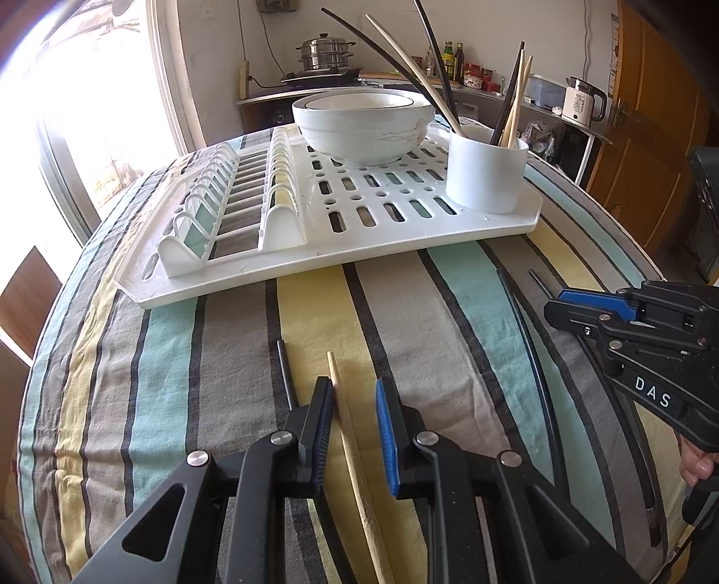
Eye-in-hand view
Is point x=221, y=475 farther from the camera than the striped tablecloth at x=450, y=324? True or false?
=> false
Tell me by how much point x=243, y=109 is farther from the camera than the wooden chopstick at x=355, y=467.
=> 0.98 m
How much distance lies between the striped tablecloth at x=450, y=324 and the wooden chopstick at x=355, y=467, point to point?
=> 0.09 m
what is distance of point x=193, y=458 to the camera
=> 0.06 m
